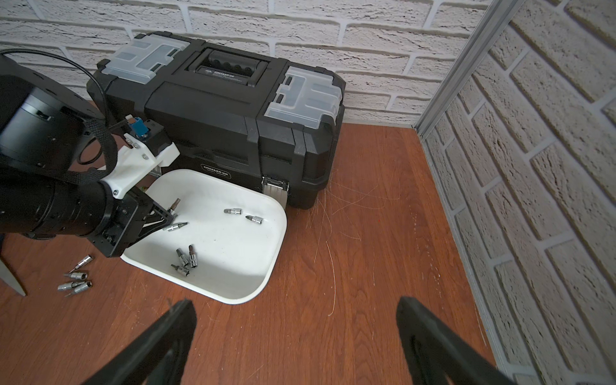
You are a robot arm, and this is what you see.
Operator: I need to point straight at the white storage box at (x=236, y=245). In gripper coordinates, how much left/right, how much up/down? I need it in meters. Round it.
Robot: 0.11 m to the left, then 0.17 m down.
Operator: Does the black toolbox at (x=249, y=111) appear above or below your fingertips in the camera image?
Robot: Above.
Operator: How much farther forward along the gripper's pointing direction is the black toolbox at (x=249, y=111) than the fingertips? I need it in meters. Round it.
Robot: 0.26 m.
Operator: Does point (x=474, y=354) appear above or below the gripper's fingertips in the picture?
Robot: Below.
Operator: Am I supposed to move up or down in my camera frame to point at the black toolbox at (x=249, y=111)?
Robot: Up.
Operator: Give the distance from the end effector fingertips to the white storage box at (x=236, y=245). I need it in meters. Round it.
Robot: 0.31 m.
